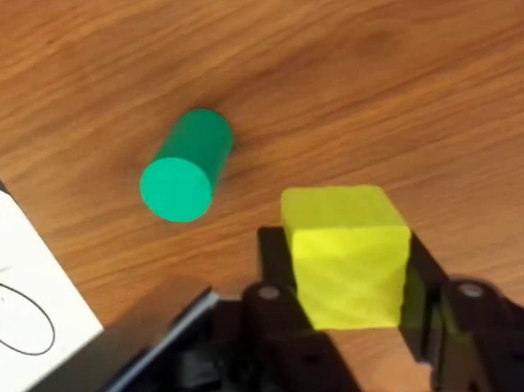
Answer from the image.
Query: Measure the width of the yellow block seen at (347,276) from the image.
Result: Around 3.0 centimetres.
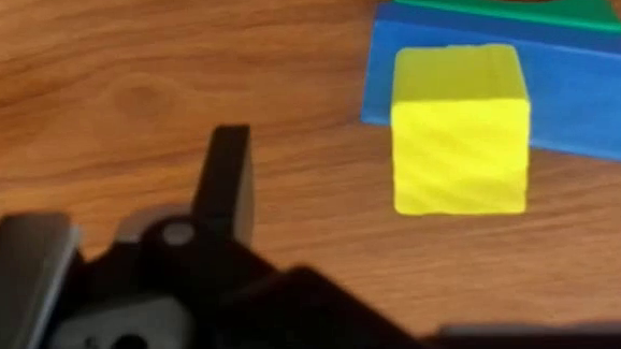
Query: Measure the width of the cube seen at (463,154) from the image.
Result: Around 2.8 centimetres.
